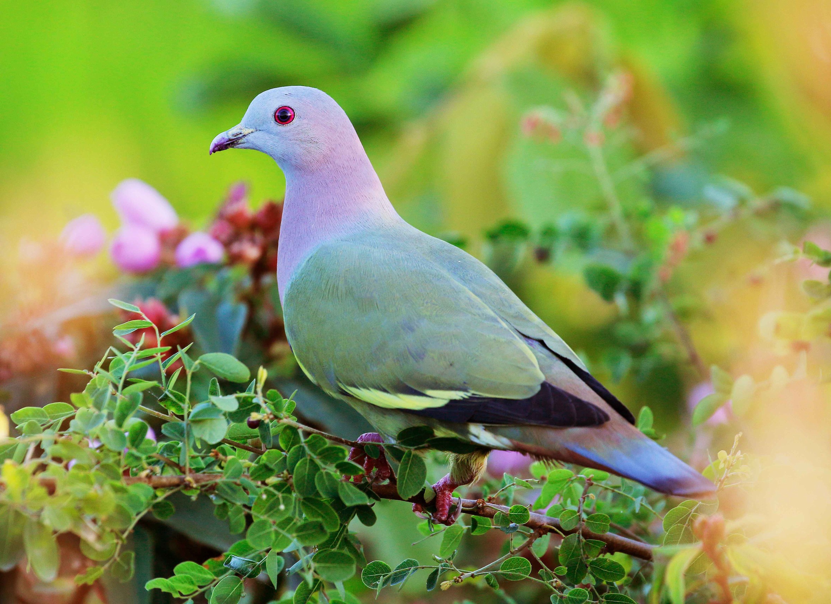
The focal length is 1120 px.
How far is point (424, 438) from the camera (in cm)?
48.3
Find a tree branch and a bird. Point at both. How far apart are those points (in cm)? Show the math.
Tree branch: at (393, 494), depth ~ 49.1 cm
Bird: at (426, 318), depth ~ 51.2 cm
Gap across the image ~ 7.8 cm
Depth gap = 51.2 - 49.1 = 2.1 cm
Distance = sqrt(gap across the image**2 + depth gap**2) = sqrt(7.8**2 + 2.1**2) = 8.1 cm
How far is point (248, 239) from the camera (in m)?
0.694
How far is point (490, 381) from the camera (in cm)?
49.0
